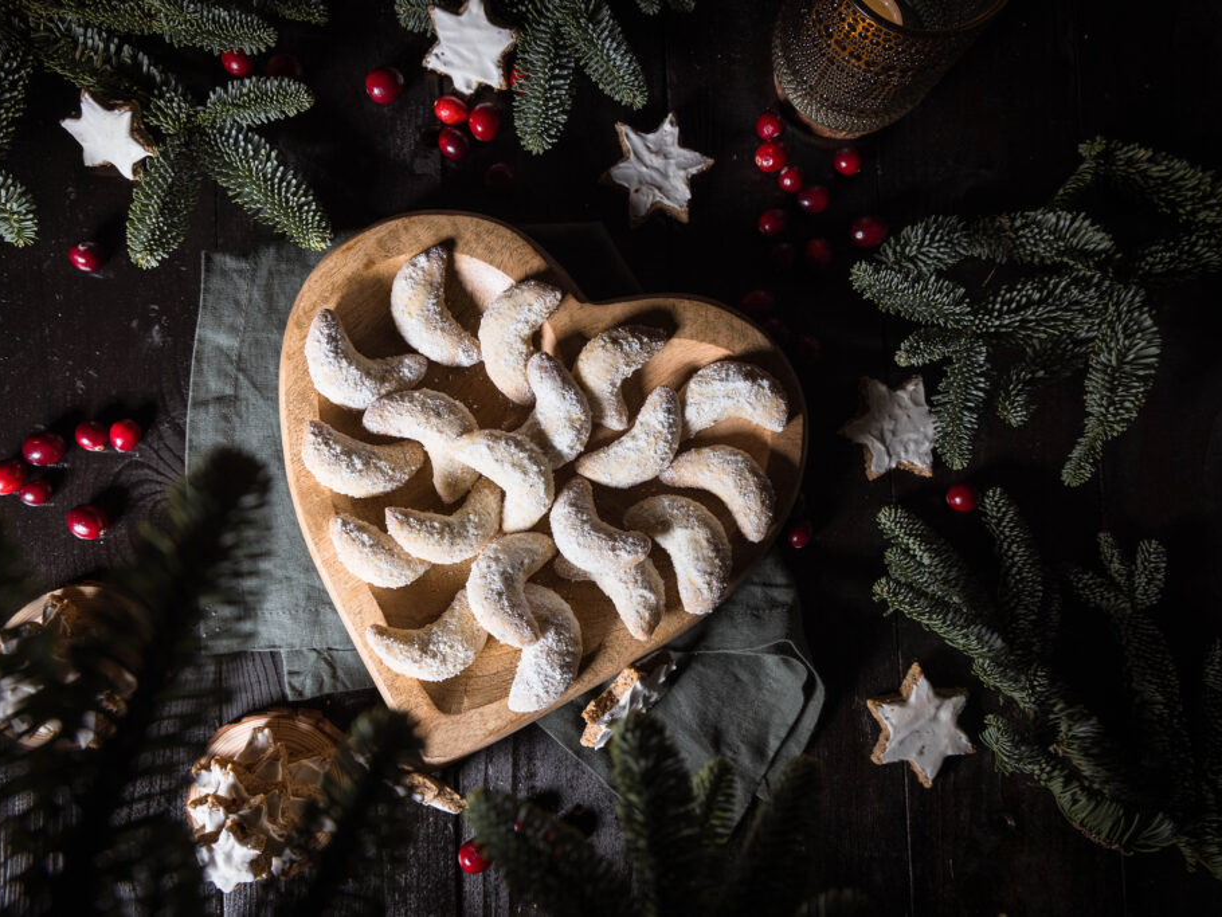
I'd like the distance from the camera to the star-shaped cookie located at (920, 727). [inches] 17.6
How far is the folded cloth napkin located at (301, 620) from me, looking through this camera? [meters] 0.425
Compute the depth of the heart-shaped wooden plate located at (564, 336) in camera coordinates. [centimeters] 40.5
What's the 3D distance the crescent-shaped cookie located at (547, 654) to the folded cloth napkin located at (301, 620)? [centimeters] 11.9
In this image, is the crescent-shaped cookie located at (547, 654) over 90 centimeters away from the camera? no
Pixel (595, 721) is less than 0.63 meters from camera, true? yes
